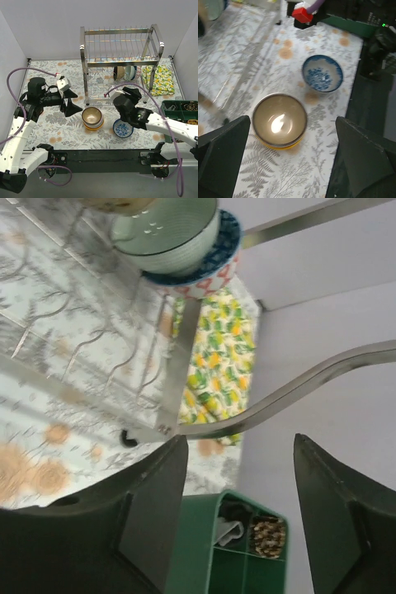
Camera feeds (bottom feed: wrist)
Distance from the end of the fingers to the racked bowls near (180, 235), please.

9.5 inches

